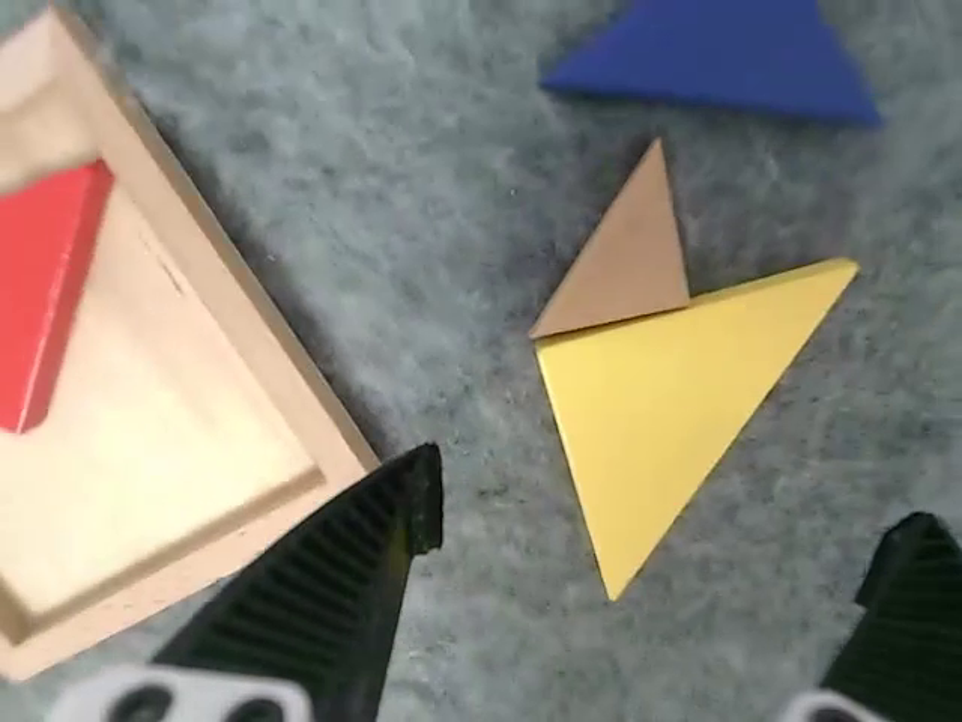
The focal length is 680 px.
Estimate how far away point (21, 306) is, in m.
0.152
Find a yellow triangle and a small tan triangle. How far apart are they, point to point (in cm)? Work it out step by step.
Yellow triangle: pixel (677, 391), depth: about 15.2 cm
Small tan triangle: pixel (624, 256), depth: about 14.3 cm
Difference across the image: about 3.2 cm
Depth difference = 15.2 - 14.3 = 0.9 cm
Distance = sqrt(difference across the image^2 + depth difference^2) = sqrt(3.2^2 + 0.9^2) = 3.3 cm
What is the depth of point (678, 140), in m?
0.145
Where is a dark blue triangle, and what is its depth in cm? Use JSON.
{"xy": [722, 53], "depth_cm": 13.1}
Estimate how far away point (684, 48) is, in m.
0.131
